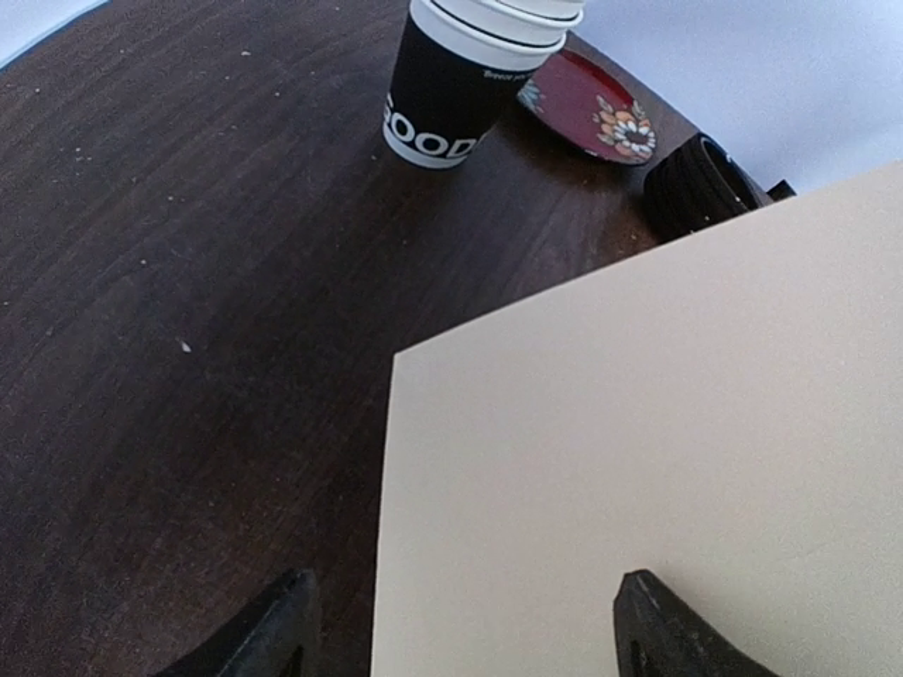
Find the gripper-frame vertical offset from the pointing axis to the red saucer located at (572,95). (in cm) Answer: The up/down move of the end effector in its own frame that lines it up with the red saucer located at (572,95) is 14.2 cm up.
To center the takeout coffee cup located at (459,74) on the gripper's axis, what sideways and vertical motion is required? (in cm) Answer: Go 0.5 cm to the left and 12.8 cm up.
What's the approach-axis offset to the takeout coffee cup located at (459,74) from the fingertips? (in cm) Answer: Something like 18.7 cm.
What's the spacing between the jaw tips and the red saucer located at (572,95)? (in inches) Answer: 16.2 in.
